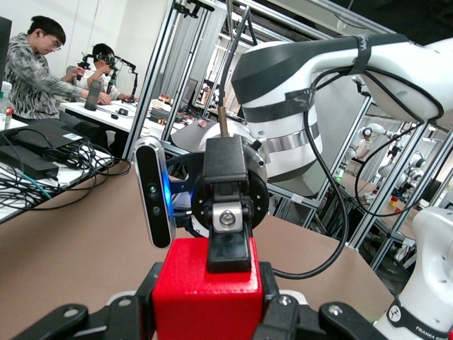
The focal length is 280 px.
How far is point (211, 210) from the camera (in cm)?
14.7
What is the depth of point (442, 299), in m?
0.615
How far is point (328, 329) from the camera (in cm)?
10.4
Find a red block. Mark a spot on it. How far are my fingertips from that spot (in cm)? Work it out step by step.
Where the fingertips would meet: at (211, 276), depth ≈ 16.4 cm
Red block: at (200, 304), depth ≈ 11.6 cm
Ahead = object depth - fingertip depth = 11.6 - 16.4 = -4.8 cm
Right of the fingertips ≈ -0.2 cm
Down from the fingertips ≈ -0.6 cm
Total distance = √(ahead² + right² + down²) = √((-4.8)² + (-0.2)² + (-0.6)²) = 4.8 cm
